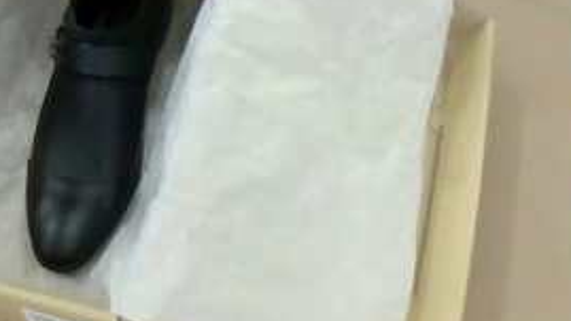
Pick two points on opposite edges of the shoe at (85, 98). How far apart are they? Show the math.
Physical size ≈ 7.7 cm
Edges: (48, 90), (146, 112)
Size in pixels = √((146 - 48)² + (112 - 90)²) = 100 px
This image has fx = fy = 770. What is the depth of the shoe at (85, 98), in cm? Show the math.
Distance = focal length · physical size / size in pixels = 770 · 7.7 / 100 = 59.3 cm
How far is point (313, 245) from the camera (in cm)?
51.0
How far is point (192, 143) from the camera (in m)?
0.49
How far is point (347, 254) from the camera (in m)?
0.52
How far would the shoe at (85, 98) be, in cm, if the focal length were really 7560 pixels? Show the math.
Distance = focal length · physical size / size in pixels = 7560 · 7.7 / 100 = 582.1 cm
